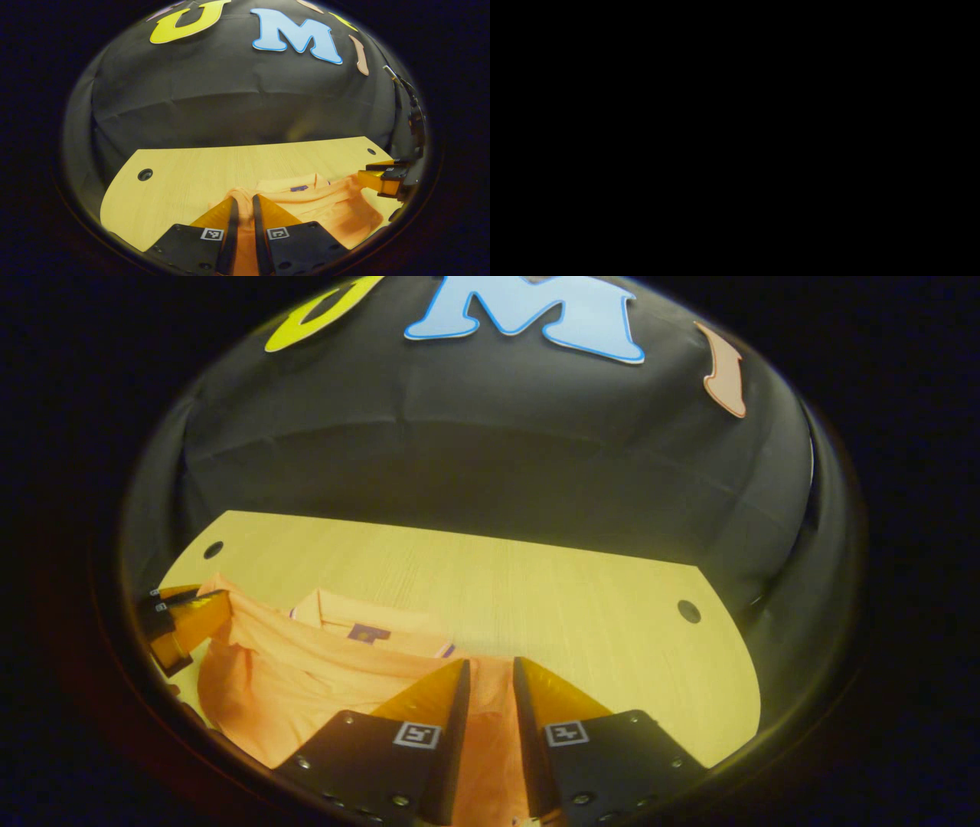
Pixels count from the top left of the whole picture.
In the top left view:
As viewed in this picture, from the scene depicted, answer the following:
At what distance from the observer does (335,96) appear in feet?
1.353

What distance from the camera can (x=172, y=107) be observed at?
0.380 metres

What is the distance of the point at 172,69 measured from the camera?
0.307 meters

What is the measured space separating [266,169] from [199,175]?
175 millimetres

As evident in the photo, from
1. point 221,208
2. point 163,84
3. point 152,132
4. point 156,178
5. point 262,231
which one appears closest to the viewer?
point 262,231

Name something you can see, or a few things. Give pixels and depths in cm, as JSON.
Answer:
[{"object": "purple label", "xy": [298, 189], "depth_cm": 23.5}, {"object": "wooden table", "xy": [183, 176], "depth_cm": 27.6}, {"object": "orange polo shirt", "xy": [325, 207], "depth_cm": 16.9}]

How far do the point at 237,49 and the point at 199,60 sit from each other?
0.135 meters

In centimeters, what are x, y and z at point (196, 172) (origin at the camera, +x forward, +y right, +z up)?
(29.6, -12.8, -9.3)

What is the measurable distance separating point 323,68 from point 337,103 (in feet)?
0.650

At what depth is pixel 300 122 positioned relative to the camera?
45.2cm

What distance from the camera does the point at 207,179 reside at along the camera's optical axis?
0.903ft

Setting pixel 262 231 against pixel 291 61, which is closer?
pixel 262 231

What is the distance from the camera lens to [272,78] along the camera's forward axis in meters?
0.364

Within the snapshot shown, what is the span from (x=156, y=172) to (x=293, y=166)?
394mm

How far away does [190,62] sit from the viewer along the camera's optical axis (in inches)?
12.14

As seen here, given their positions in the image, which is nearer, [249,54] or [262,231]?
[262,231]

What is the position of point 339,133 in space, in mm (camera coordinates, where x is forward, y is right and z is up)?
(508, 502, 41)

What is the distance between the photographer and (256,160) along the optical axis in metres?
0.346
